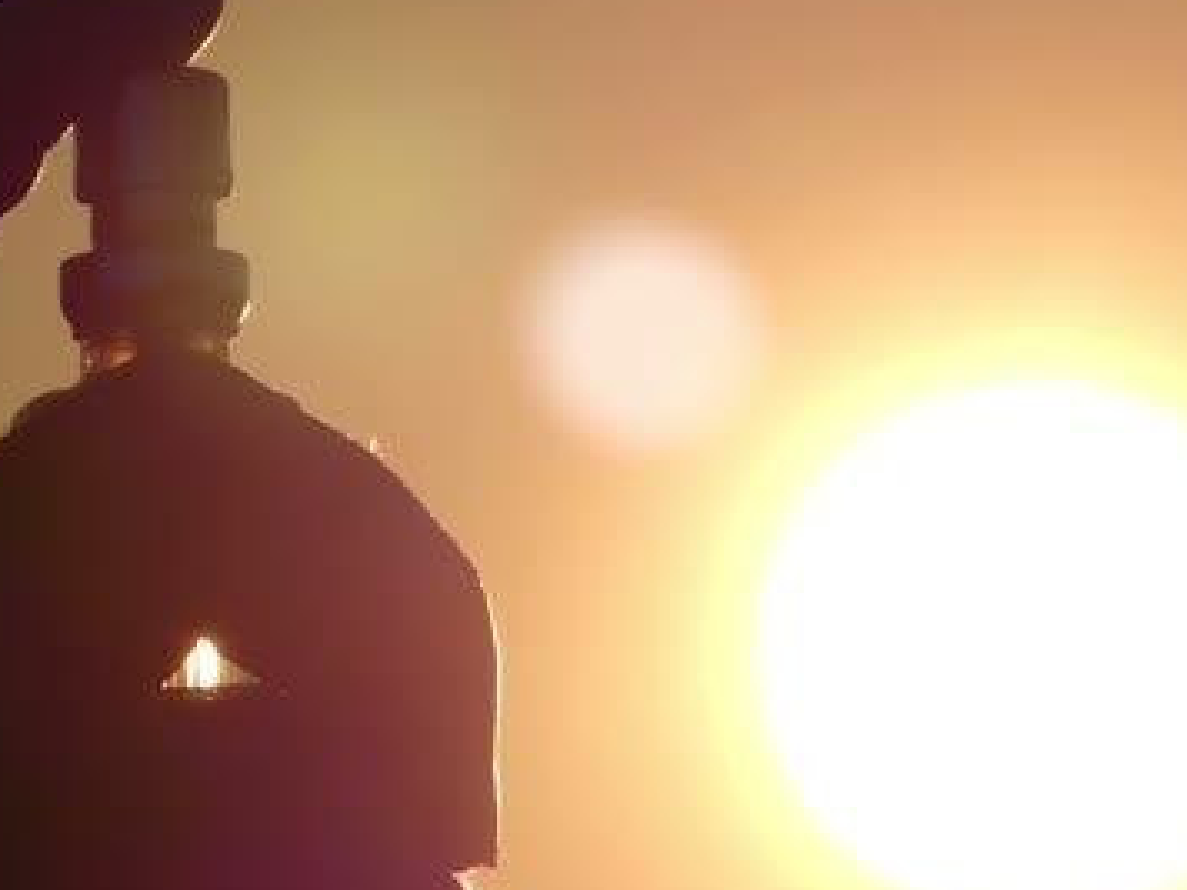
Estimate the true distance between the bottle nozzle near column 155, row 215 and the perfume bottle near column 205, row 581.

About 5 cm.

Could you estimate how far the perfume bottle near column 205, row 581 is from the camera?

About 31 cm.

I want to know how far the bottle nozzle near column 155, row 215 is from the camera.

About 34 cm.

